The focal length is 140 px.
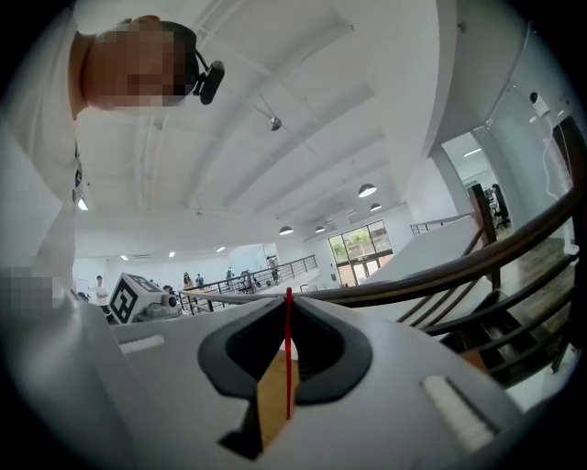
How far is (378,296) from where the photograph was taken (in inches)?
16.10

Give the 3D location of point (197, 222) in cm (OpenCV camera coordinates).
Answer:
(-331.7, -29.7, 443.1)

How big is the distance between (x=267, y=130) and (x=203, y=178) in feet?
6.399

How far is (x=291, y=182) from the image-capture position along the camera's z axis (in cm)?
476.7

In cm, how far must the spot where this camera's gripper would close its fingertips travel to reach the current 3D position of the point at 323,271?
685.5

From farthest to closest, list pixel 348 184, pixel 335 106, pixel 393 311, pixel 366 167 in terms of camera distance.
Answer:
pixel 348 184 → pixel 366 167 → pixel 335 106 → pixel 393 311

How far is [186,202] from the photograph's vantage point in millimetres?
3882

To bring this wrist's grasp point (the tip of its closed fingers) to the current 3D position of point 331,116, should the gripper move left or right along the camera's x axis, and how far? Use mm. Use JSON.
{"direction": "right", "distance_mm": 921}

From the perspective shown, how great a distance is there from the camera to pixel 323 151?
11.842 feet

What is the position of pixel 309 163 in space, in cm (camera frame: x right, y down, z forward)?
(59.3, -206.7, 400.6)

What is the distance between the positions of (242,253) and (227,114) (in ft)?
17.389

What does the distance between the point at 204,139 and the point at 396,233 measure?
783.6 centimetres

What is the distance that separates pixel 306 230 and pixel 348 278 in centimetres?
315.6

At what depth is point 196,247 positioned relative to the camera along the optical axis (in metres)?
4.369

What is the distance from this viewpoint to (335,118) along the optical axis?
8.231ft

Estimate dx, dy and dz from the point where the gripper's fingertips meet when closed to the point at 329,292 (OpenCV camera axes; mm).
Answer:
(172, 205, 435)

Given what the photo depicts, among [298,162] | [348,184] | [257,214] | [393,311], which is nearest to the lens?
[393,311]

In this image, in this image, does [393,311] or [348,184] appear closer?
[393,311]

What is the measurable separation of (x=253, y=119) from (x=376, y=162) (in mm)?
4495

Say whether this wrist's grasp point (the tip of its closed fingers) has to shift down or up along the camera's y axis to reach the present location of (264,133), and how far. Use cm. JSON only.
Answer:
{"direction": "up", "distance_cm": 217.2}

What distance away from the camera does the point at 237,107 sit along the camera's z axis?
1847mm

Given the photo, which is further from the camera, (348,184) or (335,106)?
(348,184)

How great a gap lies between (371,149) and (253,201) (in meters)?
4.570

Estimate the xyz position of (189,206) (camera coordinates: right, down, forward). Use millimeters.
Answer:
(-3512, -865, 4177)

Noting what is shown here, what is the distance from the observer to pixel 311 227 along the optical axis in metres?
7.159

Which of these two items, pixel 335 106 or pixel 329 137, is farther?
pixel 329 137

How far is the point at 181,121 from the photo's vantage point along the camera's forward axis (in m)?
1.630
